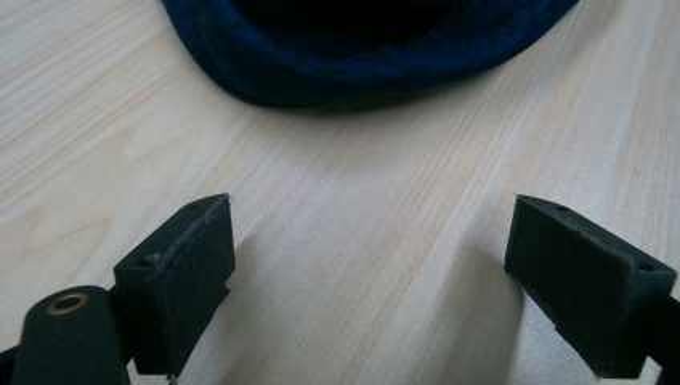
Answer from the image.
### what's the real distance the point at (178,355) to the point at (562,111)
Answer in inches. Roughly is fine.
6 in

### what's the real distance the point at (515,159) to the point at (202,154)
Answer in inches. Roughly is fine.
5 in

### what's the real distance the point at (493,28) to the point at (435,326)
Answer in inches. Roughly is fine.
4 in

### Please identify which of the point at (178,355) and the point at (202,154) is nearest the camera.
the point at (178,355)

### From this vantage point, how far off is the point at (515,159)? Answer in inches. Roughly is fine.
5 in

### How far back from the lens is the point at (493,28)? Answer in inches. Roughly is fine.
5 in

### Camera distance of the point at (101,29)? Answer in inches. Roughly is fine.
6 in

